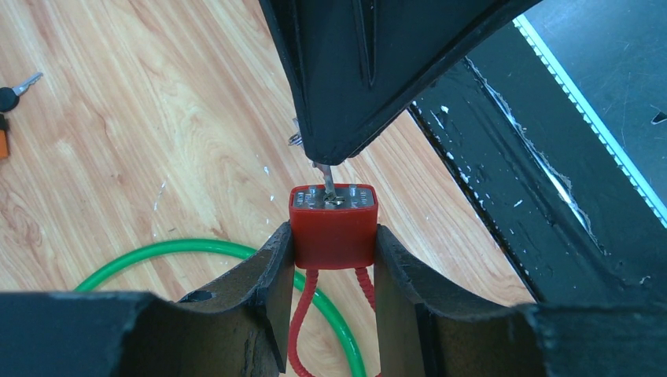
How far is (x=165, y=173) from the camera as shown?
0.32 metres

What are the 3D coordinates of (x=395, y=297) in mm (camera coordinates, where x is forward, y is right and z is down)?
(91, 15, 28)

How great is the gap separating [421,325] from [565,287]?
28.9cm

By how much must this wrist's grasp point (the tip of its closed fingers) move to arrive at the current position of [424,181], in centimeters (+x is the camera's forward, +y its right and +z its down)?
(15.3, 7.6, -2.6)

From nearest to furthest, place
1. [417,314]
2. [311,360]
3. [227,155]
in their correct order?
[417,314], [311,360], [227,155]

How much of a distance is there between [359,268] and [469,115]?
218 millimetres

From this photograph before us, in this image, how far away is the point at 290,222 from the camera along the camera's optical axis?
0.421ft

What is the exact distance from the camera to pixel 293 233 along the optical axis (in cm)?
12.9

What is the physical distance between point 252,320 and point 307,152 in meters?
0.06

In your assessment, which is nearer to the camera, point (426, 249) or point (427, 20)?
point (427, 20)

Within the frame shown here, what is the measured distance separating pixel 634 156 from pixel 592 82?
0.243ft

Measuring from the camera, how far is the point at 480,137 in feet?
0.99

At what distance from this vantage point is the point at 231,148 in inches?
12.40

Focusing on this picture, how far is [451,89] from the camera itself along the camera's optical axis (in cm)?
30.7

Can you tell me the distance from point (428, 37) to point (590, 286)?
0.997 ft

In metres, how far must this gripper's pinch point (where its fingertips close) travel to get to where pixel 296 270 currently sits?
0.16

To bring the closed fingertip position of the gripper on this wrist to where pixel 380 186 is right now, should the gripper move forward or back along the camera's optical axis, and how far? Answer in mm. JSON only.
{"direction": "forward", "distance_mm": 154}

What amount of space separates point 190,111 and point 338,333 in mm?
243

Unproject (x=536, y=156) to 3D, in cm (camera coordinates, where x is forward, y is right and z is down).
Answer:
(29.5, 17.2, -3.1)

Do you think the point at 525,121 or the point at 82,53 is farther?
the point at 82,53

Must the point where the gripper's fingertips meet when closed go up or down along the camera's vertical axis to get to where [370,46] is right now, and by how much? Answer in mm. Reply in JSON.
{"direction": "up", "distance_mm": 54}

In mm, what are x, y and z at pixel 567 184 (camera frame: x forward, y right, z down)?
(289, 195, -6)

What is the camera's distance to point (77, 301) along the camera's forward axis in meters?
0.03

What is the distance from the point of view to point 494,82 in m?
0.30

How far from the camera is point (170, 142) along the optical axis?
0.32m

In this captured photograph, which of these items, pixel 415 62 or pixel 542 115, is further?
pixel 542 115

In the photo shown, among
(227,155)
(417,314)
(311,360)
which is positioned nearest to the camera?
(417,314)
